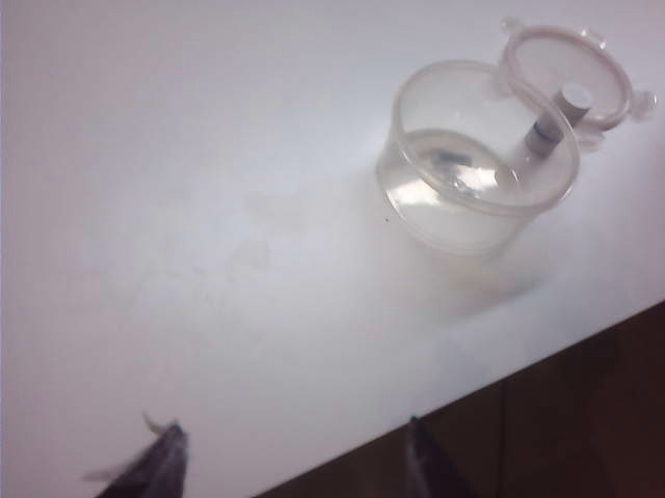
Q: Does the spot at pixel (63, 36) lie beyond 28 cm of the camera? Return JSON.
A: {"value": true}
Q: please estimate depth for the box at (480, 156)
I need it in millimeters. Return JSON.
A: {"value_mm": 463}
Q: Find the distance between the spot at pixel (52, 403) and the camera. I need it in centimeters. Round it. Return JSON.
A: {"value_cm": 29}
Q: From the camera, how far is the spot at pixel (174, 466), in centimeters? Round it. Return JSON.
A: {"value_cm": 9}
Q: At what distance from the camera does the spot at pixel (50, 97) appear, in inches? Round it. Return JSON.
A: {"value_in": 16}
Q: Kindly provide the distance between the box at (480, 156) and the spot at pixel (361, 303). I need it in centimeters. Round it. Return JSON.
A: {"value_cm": 21}
